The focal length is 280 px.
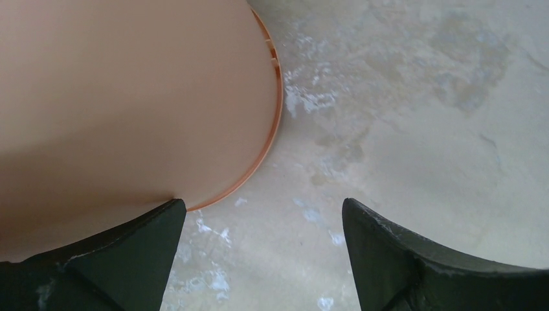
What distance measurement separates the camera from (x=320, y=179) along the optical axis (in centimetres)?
27.6

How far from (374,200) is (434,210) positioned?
5.7 cm

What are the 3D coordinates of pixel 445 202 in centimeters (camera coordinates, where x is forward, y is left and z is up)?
(26.2, -15.8, -4.2)

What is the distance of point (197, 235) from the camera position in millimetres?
294

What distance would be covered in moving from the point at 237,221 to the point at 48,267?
228 millimetres

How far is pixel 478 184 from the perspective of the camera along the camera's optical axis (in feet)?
0.85

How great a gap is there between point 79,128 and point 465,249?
0.31 meters

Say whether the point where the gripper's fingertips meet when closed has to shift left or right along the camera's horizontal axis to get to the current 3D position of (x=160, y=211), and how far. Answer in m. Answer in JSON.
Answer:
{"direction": "left", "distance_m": 0.043}

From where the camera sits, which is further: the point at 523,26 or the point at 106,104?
the point at 523,26

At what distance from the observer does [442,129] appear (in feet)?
0.85

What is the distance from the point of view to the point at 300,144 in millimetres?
278

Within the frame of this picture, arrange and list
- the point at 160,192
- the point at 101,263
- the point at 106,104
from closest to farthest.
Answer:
the point at 101,263 → the point at 106,104 → the point at 160,192

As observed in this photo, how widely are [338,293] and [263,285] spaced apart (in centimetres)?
7.6

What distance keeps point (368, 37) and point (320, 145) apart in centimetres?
11.3

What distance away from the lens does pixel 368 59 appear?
268mm

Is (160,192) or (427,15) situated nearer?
(160,192)

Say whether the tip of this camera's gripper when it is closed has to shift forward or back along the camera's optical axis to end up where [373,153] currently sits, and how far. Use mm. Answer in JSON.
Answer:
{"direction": "forward", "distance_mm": 121}

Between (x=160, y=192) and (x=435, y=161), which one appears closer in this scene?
(x=160, y=192)

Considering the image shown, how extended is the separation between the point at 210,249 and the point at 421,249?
24.9 centimetres

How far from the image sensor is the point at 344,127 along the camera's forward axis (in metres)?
0.27

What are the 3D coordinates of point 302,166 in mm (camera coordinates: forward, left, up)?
(278, -24, -8)

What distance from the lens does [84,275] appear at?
0.07 m

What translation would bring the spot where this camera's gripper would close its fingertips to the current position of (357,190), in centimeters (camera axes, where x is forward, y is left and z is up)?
(12.3, -8.5, -0.7)

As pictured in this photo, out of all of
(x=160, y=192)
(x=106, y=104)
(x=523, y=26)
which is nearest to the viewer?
(x=106, y=104)

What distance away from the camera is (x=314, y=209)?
278mm

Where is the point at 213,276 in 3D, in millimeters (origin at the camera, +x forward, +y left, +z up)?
(293, 69, -124)

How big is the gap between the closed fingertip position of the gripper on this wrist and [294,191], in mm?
134
